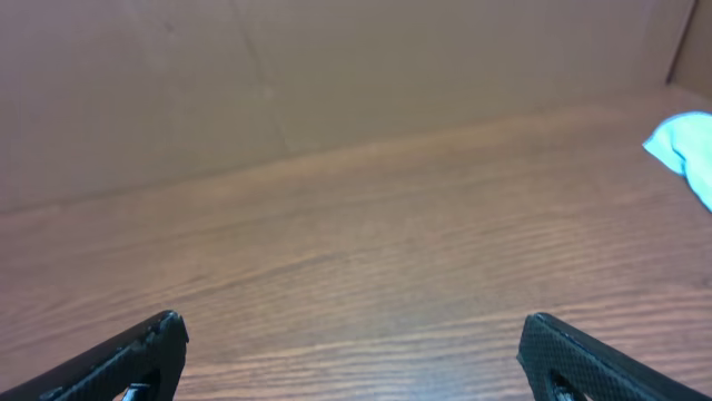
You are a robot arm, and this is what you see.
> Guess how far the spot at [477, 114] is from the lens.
62.4 cm.
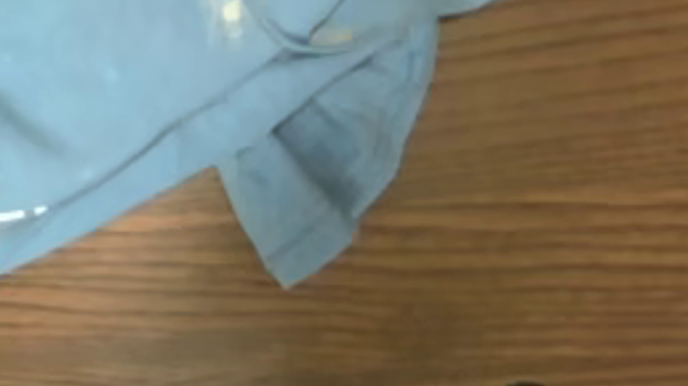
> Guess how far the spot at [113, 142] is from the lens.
35.9 cm.
